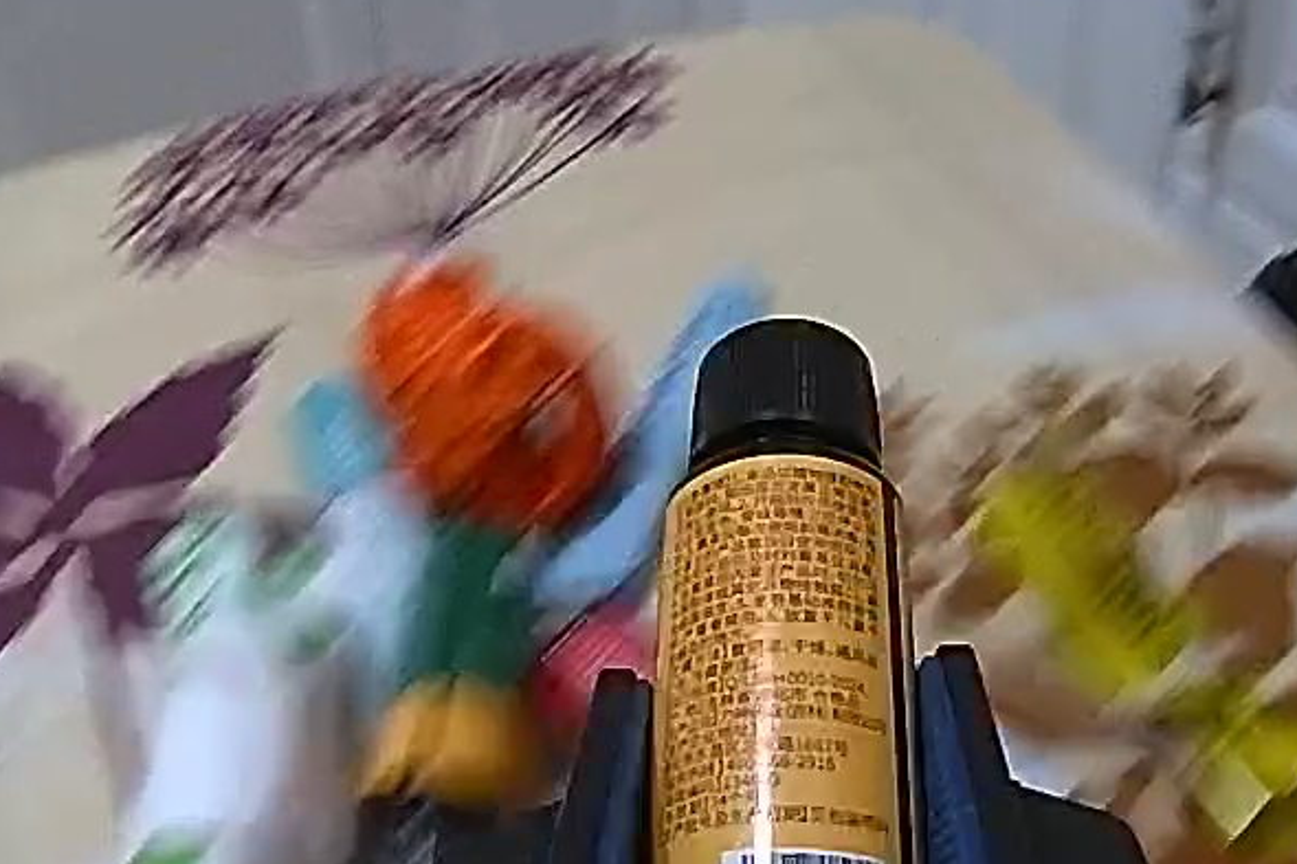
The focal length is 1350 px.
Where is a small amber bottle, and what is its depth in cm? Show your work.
Location: (777, 704)
Endpoints: (651, 695), (908, 695)
Apparent size = 908 - 651 = 257 px
True size: about 2.1 cm
Distance from the camera = focal length * true size / apparent size = 1350 * 2.1 / 257 = 11.0 cm
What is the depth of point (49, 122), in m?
1.009
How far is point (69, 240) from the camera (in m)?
0.348
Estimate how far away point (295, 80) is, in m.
1.109
